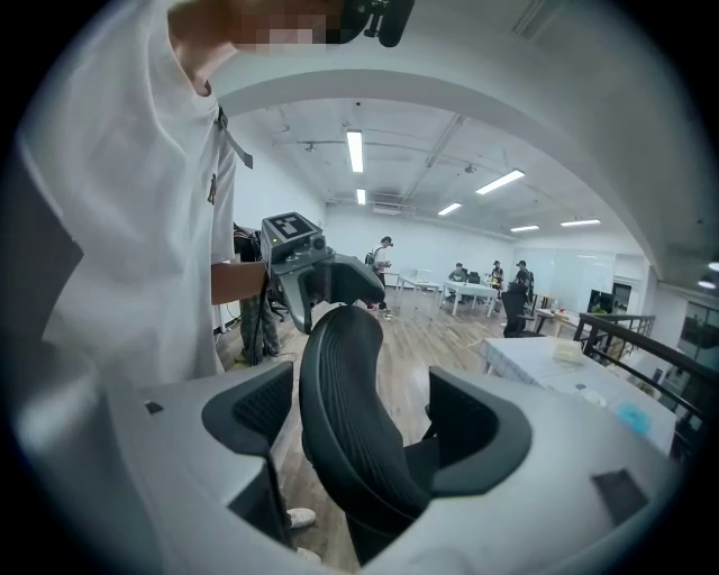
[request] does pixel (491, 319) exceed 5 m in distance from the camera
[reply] Nope
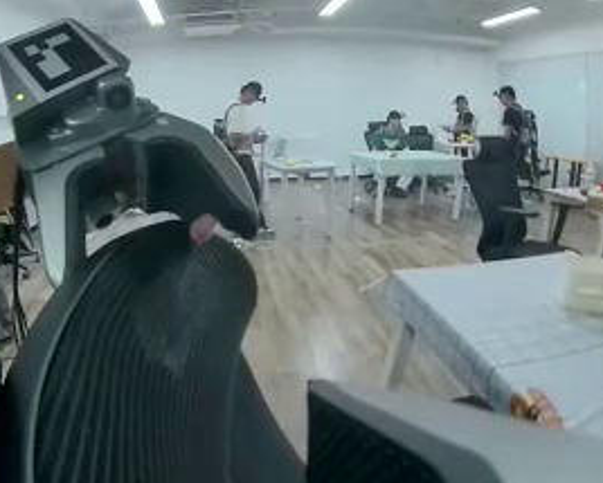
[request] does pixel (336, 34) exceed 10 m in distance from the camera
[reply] Nope
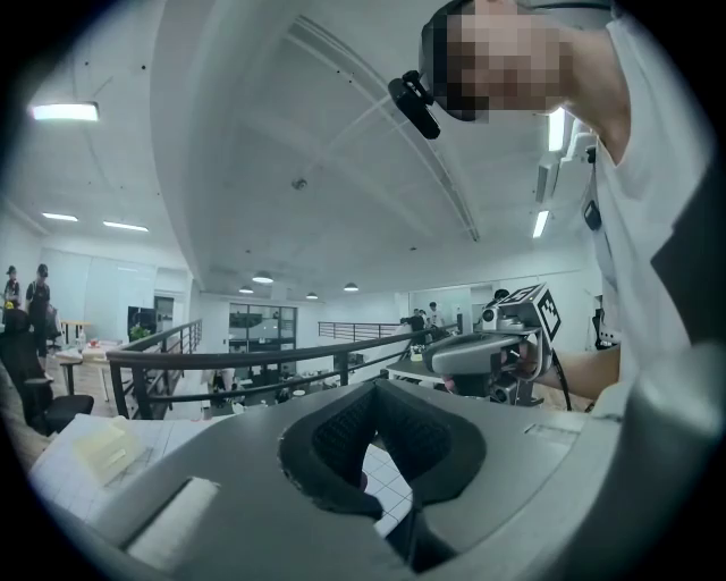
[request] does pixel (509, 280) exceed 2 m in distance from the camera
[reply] Yep
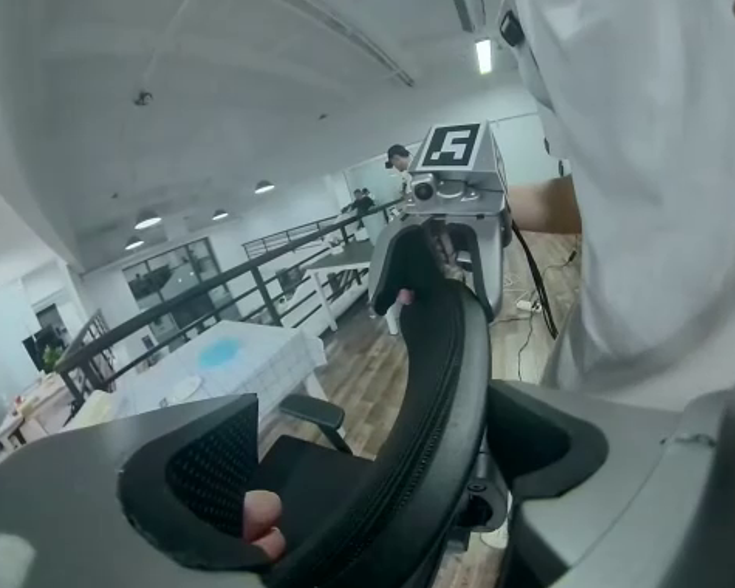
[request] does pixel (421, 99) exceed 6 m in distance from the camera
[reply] Nope
